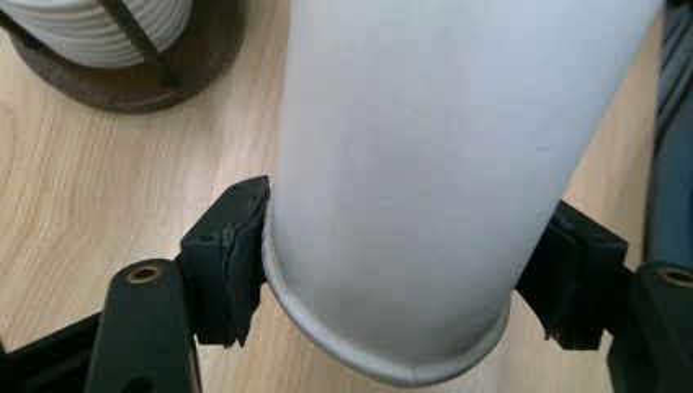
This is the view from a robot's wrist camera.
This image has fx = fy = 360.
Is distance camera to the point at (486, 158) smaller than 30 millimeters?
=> No
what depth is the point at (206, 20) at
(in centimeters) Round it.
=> 18 centimeters
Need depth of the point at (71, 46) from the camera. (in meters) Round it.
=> 0.15 meters
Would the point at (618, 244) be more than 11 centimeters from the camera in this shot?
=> No
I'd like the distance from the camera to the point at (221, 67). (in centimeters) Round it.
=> 19 centimeters
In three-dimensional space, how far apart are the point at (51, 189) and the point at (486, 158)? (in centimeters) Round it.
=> 20 centimeters
